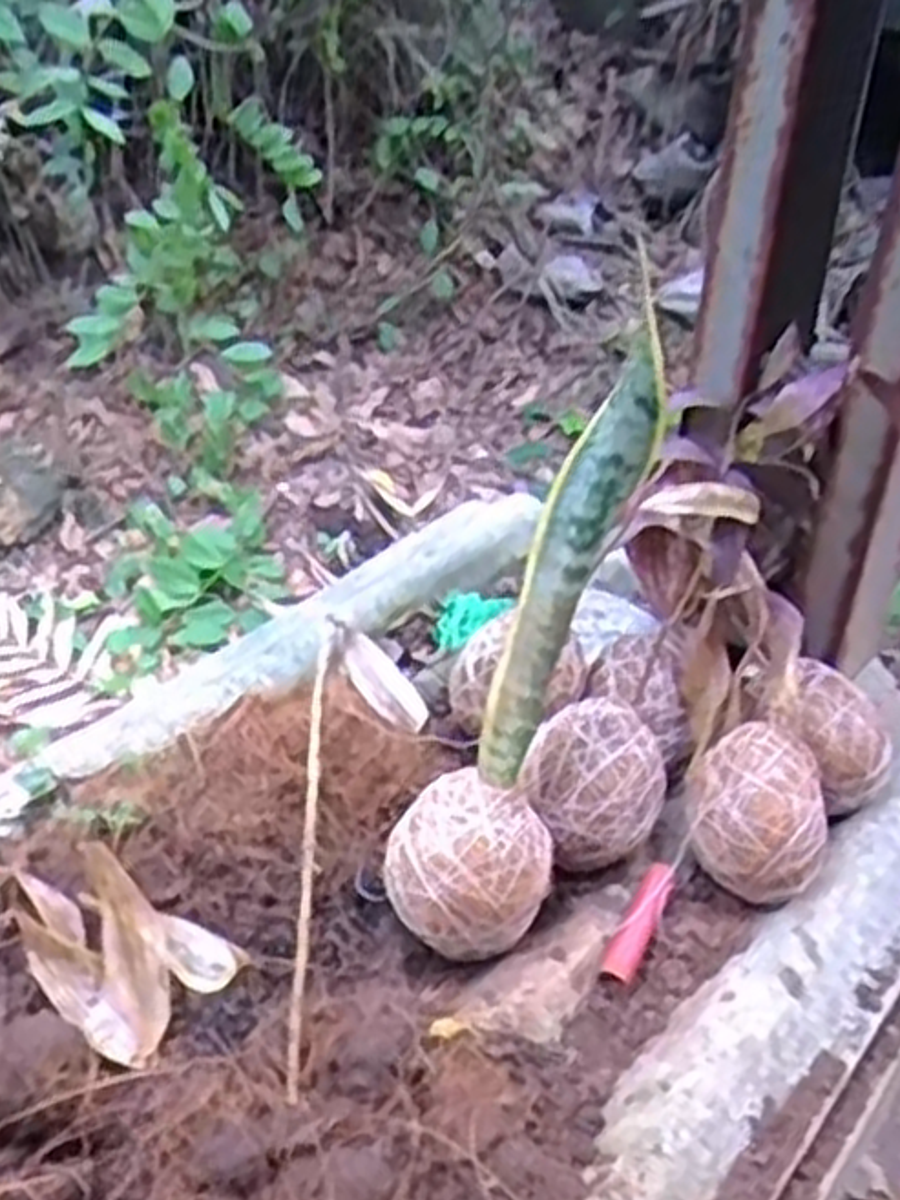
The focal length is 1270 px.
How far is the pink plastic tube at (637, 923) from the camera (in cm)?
52.7
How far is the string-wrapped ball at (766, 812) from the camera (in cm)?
54.7
